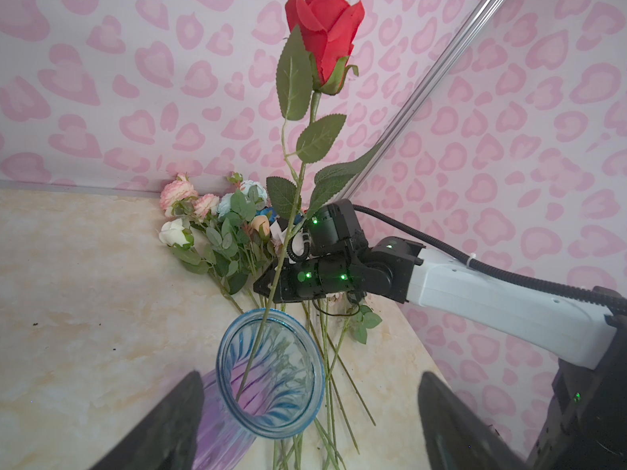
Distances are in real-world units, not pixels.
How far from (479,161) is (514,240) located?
201 millimetres

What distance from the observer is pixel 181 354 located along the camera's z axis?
1.305 feet

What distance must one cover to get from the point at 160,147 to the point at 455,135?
719 millimetres

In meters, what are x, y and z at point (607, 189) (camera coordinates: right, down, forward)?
(0.582, -0.085, 0.544)

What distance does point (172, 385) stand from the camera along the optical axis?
368 mm

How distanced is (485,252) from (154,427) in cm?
78.8

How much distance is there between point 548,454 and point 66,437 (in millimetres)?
525

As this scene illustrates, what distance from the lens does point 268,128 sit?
620 mm

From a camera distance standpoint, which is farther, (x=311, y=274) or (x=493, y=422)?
(x=493, y=422)

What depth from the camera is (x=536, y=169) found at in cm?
61.7

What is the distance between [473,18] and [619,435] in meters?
0.787

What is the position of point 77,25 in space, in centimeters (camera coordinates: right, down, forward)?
(-31.5, -26.3, 35.1)

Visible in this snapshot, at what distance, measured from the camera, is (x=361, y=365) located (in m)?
0.575

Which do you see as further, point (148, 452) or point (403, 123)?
point (403, 123)

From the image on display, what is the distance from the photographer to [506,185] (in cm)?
65.5

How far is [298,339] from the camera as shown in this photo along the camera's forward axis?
0.265 metres

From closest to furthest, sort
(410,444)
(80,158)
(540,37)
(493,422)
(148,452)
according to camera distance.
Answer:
(148,452) < (80,158) < (410,444) < (540,37) < (493,422)

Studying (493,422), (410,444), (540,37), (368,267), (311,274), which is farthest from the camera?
(493,422)

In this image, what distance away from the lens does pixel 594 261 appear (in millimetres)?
561

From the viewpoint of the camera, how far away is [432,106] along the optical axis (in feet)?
2.514

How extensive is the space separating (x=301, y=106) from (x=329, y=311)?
500 mm

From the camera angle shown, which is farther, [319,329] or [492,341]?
[492,341]

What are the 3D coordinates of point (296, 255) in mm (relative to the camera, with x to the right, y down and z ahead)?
(-28, 32, 434)
